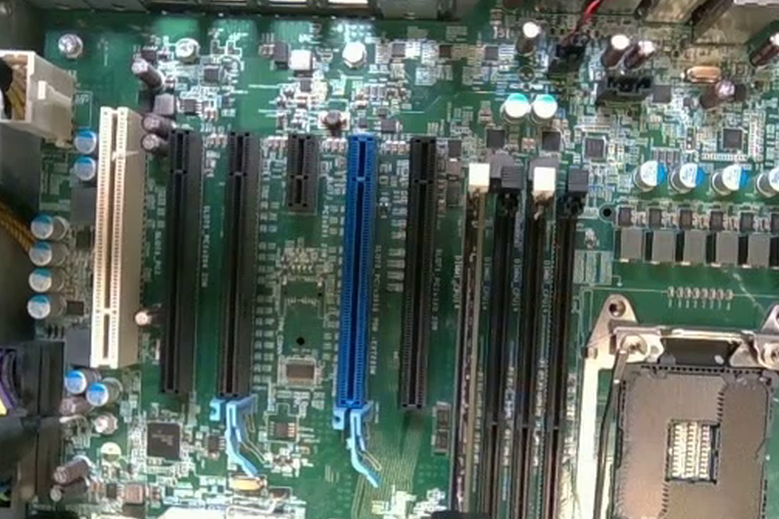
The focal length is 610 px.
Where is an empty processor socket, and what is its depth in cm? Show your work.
Position in the image: (693, 456)
Edges: (618, 447), (763, 456)
Size in the image = √((763 - 618)² + (456 - 447)²) = 145 px
Physical size ≈ 4.9 cm
Distance from the camera = focal length × physical size / size in the image = 610 × 4.9 / 145 = 20.6 cm
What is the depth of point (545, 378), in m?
0.208
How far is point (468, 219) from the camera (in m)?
0.204
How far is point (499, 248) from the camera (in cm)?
20.6
